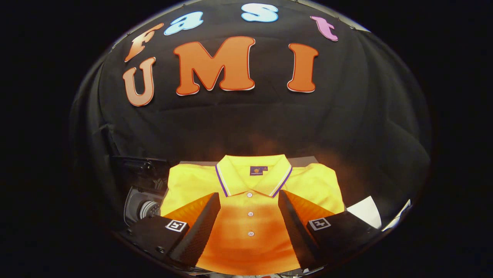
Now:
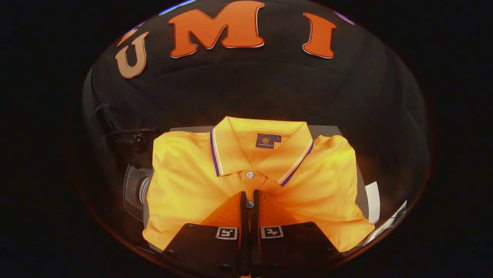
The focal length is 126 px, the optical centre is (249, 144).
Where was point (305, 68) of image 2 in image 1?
[290, 105]
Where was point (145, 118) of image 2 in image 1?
[148, 148]
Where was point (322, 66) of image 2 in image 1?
[305, 101]
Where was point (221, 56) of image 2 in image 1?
[219, 98]
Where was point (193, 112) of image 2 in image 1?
[194, 147]
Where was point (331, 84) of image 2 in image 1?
[314, 116]
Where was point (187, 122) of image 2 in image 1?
[188, 156]
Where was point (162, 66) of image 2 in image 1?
[168, 101]
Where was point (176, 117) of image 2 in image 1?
[178, 151]
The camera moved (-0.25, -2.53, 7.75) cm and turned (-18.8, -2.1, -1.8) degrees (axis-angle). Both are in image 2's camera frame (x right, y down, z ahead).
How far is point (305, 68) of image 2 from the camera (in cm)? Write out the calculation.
Match in image 1: (290, 105)
Lens distortion: too large to triangulate
Depth by eye ≈ 41.3 cm
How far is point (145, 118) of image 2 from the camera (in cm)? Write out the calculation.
Match in image 1: (148, 148)
Lens distortion: too large to triangulate
Depth by eye ≈ 62.1 cm
